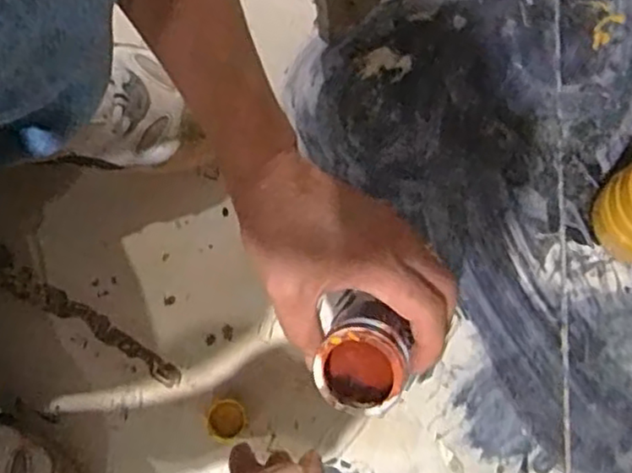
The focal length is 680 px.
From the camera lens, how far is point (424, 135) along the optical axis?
1.822 ft

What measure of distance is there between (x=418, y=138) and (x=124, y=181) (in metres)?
0.243

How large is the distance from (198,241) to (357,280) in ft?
0.690

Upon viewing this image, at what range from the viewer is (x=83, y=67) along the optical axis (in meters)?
0.255

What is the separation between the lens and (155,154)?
1.716 feet

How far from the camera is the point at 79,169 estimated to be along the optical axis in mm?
547

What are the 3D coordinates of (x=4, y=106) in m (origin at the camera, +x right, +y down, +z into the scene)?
(-0.116, -0.048, 0.252)

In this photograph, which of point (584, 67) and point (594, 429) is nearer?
point (594, 429)

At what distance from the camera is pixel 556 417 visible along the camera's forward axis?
0.499 m

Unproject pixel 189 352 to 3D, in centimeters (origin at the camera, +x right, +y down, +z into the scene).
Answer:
(-9.8, 9.0, 52.6)

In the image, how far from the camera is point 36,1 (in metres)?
0.186

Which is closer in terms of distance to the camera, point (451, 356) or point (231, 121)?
point (231, 121)

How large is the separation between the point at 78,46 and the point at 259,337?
1.051 ft

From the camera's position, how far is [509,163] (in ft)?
1.785

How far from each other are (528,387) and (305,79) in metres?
0.301

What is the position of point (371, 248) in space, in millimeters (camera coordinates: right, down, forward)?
(31, 7, 378)

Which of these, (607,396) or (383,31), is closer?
(607,396)

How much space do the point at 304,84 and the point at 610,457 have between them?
371 millimetres

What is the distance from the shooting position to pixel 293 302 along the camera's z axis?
1.258ft

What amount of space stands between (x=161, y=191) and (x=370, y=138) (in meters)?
0.176

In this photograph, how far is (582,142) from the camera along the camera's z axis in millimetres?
544

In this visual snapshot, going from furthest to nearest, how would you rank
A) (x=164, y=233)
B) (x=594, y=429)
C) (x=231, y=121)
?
1. (x=164, y=233)
2. (x=594, y=429)
3. (x=231, y=121)

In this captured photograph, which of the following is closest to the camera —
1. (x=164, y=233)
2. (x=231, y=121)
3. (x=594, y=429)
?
(x=231, y=121)
